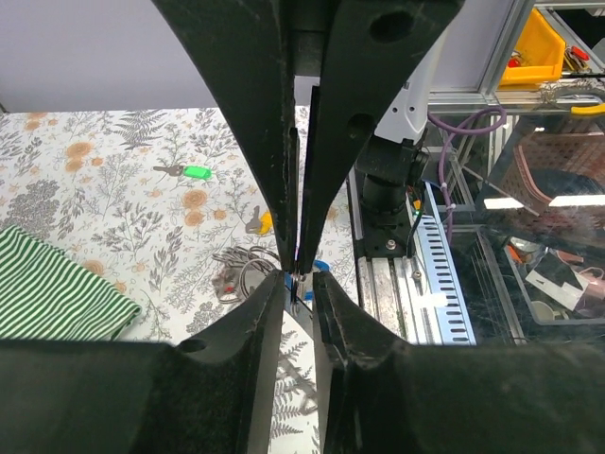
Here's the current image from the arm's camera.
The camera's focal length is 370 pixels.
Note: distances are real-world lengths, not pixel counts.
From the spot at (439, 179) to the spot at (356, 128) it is 22 inches.
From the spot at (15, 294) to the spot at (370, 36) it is 23 inches.
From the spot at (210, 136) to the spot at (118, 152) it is 6 inches.
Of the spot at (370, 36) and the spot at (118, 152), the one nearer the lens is the spot at (370, 36).
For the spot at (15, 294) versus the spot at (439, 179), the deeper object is the spot at (439, 179).
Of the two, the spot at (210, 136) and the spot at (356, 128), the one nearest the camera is the spot at (356, 128).
